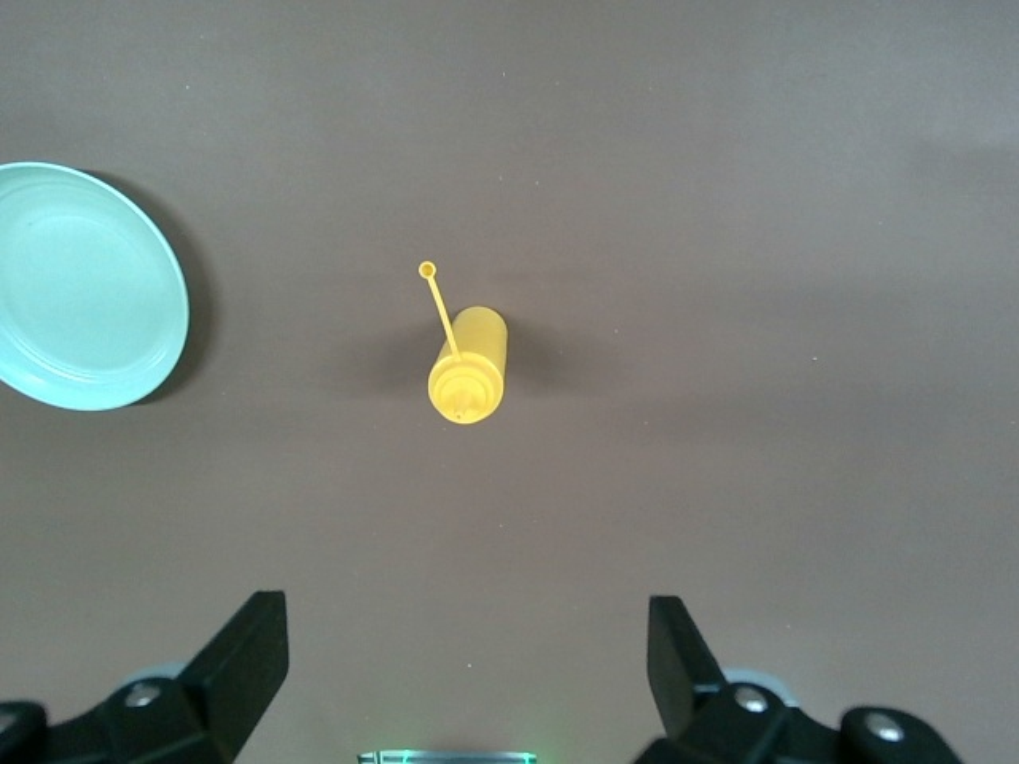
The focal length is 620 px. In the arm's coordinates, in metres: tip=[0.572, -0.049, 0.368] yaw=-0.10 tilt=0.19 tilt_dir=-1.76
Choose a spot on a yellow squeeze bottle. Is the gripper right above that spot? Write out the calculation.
Yellow squeeze bottle: at (465, 381)
Going straight down, the gripper lands at: (498, 367)
Error right in the image ≈ -0.019 m
Error up in the image ≈ -0.003 m
Image right, in the arm's axes = (cos(yaw), sin(yaw)) = (cos(-0.10), sin(-0.10)) = (0.995, -0.100)
Image up, in the arm's axes = (-sin(yaw), cos(yaw)) = (0.100, 0.995)
Move = error right · image right + error up · image up = -0.019 · (0.995, -0.100) + (-0.003) · (0.100, 0.995) = (-0.019, -0.001) m
New position = tip + move = (0.572, -0.049) + (-0.019, -0.001) = (0.553, -0.050) m
Length of the move = √((-0.019)² + (-0.001)²) = 0.019 m
Lined up (within 0.02 m)? 0.019 < 0.02, so yes
